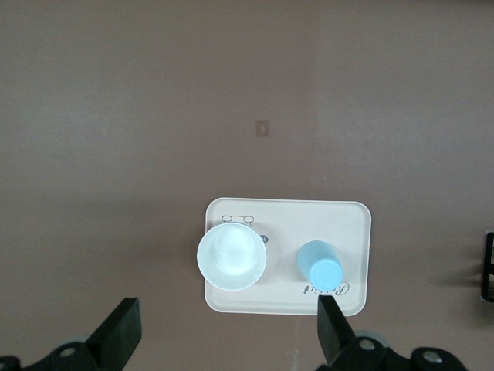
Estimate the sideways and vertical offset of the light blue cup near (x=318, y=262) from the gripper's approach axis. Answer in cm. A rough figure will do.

It's 12 centimetres to the right and 8 centimetres down in the gripper's frame.

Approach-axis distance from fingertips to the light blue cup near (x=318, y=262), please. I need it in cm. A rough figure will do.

Estimated 31 centimetres.

